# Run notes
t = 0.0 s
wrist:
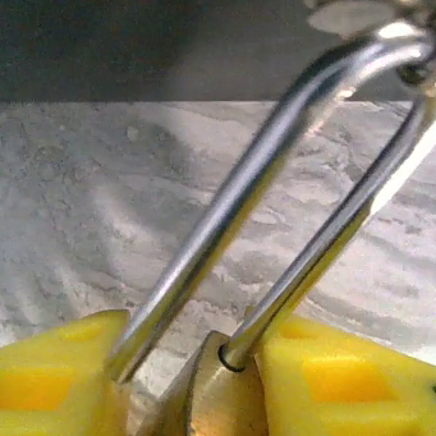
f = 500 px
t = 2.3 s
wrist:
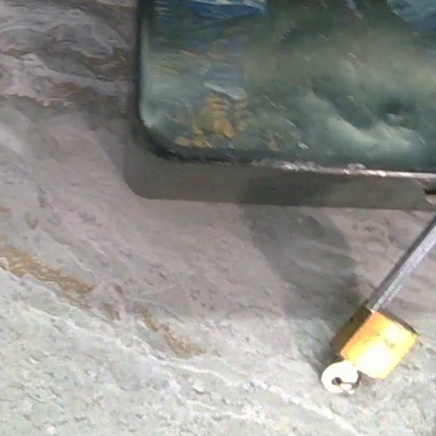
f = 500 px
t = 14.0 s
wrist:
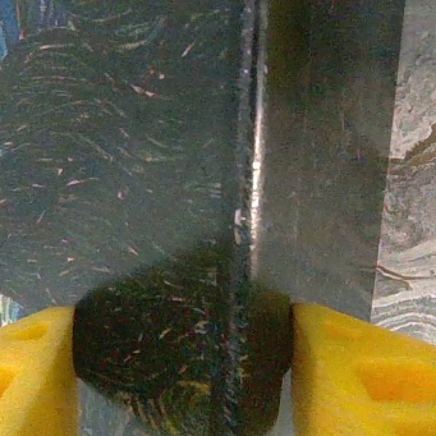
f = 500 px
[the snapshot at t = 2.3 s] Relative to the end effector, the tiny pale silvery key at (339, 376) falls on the right.
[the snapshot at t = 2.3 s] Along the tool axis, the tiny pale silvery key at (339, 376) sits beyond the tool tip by 0.087 metres.
